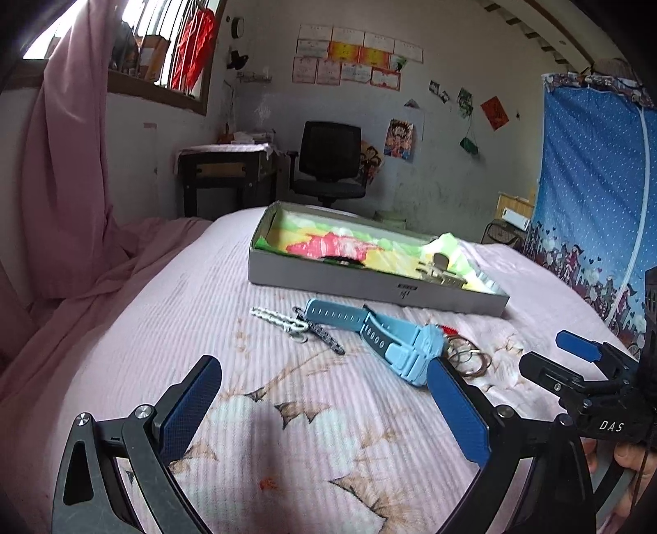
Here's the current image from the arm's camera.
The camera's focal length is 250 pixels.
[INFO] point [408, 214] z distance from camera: 224.5 centimetres
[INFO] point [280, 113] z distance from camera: 171.0 centimetres
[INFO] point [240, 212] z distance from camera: 58.7 centimetres
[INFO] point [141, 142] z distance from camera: 58.4 centimetres
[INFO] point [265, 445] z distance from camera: 10.5 centimetres
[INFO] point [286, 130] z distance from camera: 178.5 centimetres
